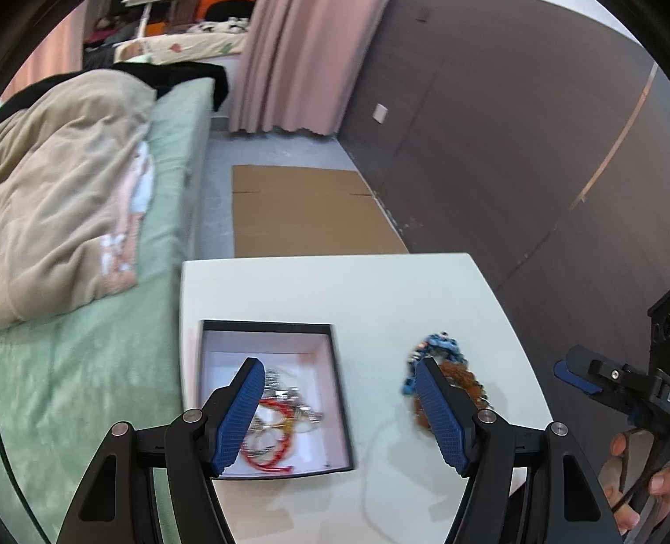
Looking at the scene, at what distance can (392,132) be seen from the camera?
3.810 ft

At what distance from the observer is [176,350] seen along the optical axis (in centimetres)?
23.1

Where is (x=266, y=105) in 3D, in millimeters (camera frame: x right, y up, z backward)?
(-390, 959, -1301)

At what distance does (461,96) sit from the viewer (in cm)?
75.9

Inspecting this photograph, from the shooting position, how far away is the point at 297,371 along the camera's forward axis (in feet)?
0.787

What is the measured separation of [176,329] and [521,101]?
0.979m

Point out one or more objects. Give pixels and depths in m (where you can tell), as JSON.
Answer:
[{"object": "white table", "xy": [380, 288], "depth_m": 0.339}, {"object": "thin white cord", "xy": [364, 490]}, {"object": "black box", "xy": [320, 377], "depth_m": 0.225}]

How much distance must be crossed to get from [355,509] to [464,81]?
115.6 cm

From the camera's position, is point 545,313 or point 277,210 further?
point 277,210

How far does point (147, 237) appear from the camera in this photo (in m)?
0.293

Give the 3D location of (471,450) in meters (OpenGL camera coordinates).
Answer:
(0.040, -0.050, -0.058)

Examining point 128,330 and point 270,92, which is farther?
point 270,92

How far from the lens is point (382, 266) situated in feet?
1.196

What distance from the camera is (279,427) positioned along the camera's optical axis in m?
0.195

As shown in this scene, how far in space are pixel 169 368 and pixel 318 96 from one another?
161.9cm

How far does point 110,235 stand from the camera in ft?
0.764

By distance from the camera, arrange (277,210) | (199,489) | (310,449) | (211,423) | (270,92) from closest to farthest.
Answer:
1. (199,489)
2. (211,423)
3. (310,449)
4. (277,210)
5. (270,92)

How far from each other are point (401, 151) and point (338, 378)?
1162 mm
